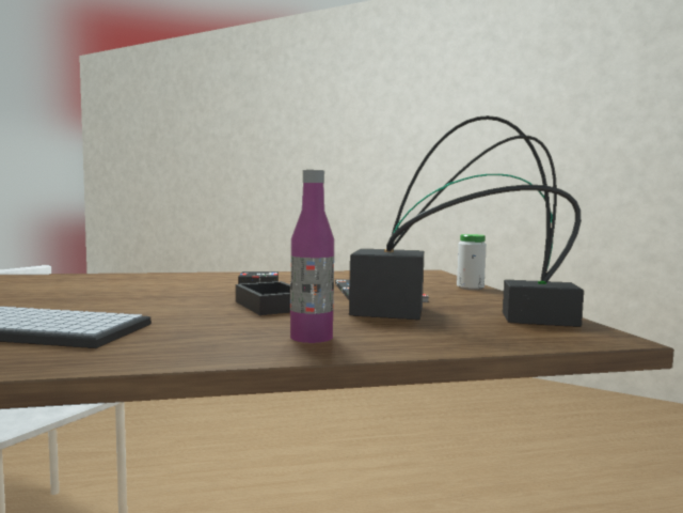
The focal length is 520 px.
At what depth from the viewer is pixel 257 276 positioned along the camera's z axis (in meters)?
1.083

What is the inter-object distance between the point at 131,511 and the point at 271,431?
0.766m

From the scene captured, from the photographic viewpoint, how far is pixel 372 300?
84.9 cm

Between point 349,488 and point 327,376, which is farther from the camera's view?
point 349,488

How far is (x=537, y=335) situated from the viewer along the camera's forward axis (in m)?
0.758

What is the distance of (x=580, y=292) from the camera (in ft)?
2.640

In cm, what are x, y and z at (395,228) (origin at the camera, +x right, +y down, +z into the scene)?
(9.3, -4.9, 88.9)

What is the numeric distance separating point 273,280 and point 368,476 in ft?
4.330

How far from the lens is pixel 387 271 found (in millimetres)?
840

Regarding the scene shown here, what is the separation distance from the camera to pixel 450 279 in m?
1.292

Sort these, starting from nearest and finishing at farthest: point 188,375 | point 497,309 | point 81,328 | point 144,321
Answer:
point 188,375 → point 81,328 → point 144,321 → point 497,309

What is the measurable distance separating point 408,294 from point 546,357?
244 mm

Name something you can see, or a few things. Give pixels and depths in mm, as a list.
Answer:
- tray (264, 301): 851 mm
- jar (472, 262): 1125 mm
- bottle (312, 266): 682 mm

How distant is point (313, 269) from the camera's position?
683mm

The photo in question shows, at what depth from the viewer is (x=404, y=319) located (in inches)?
33.23

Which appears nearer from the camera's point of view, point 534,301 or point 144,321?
point 144,321

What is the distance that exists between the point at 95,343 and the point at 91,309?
0.256 metres

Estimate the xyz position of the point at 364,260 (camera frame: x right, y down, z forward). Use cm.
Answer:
(3.8, 0.6, 84.5)
